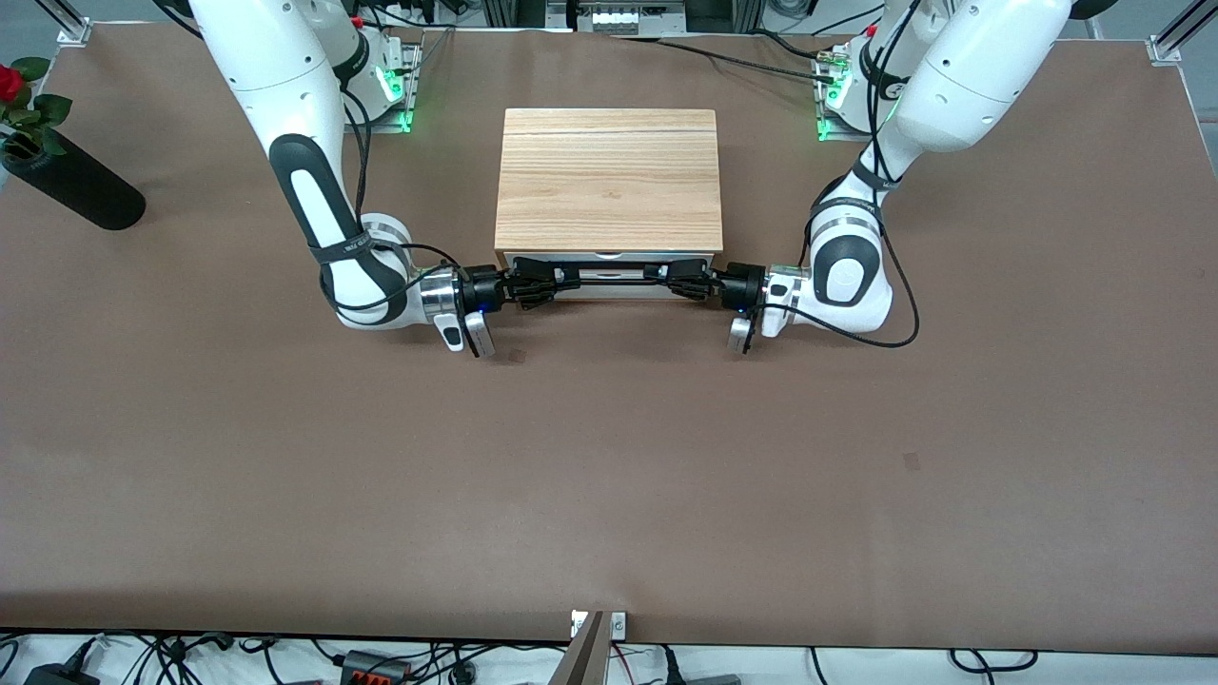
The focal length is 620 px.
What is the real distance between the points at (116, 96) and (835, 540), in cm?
164.8
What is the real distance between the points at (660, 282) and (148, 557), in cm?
93.2
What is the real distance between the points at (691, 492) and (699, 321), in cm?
30.7
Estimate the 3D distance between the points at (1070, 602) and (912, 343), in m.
0.467
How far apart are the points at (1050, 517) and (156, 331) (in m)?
1.579
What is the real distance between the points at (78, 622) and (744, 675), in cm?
103.8
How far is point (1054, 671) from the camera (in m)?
0.950
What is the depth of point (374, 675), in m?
0.923
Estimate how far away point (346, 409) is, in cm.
108.1
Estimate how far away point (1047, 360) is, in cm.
110.3
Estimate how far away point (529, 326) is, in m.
1.130
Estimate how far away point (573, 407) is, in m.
1.083
